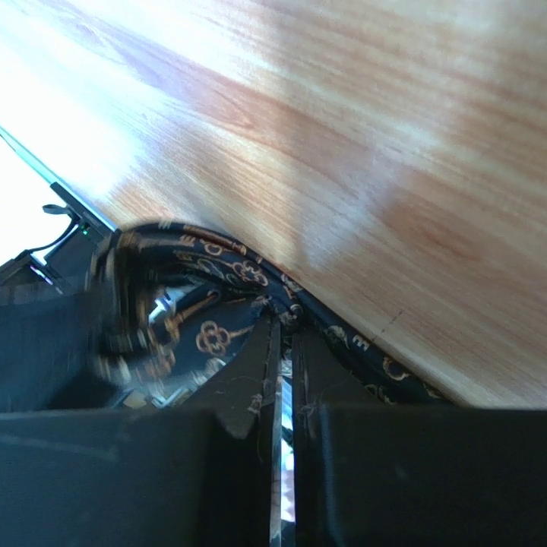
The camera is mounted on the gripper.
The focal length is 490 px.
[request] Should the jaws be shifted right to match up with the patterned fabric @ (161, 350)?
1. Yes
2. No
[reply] 2
